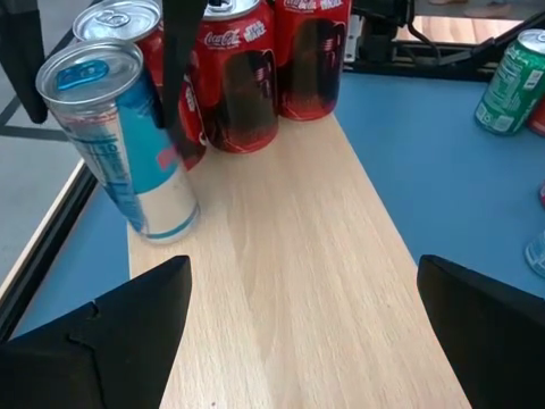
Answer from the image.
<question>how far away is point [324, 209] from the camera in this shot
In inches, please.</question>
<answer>11.1in from the camera.</answer>
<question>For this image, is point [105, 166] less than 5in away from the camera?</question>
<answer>no</answer>
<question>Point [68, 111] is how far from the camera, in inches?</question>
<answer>About 6.8in from the camera.</answer>
